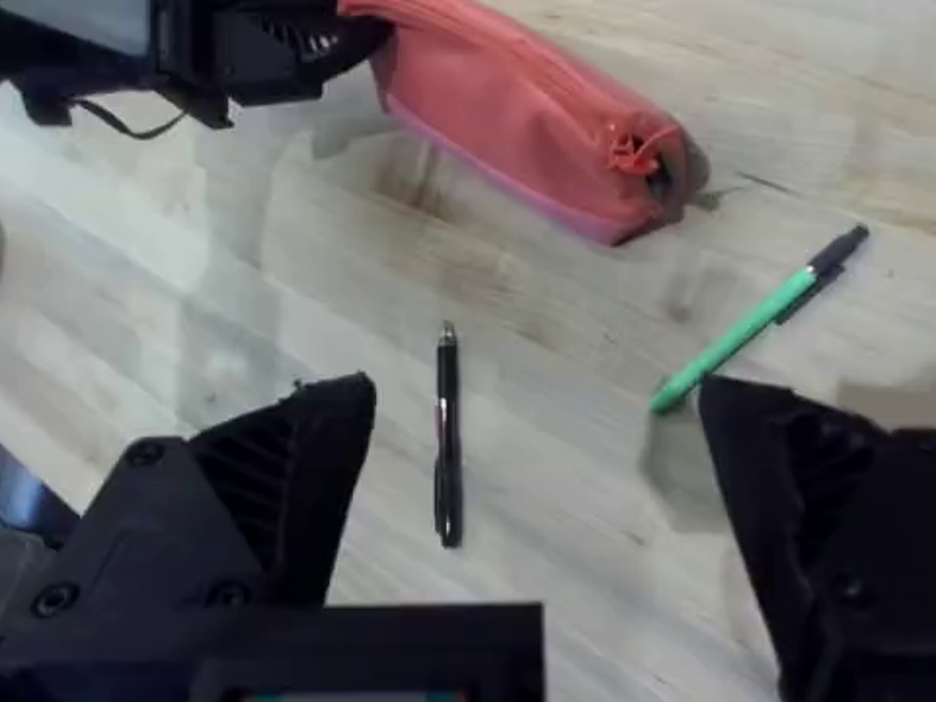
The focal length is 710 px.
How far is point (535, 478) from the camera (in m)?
0.436
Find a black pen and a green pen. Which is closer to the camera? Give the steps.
Black pen: pixel (451, 433), depth ~ 45.8 cm
Green pen: pixel (757, 320), depth ~ 37.7 cm
Comparison: 37.7 < 45.8
Closer to the camera: green pen
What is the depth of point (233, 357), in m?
0.552
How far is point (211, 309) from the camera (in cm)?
56.5
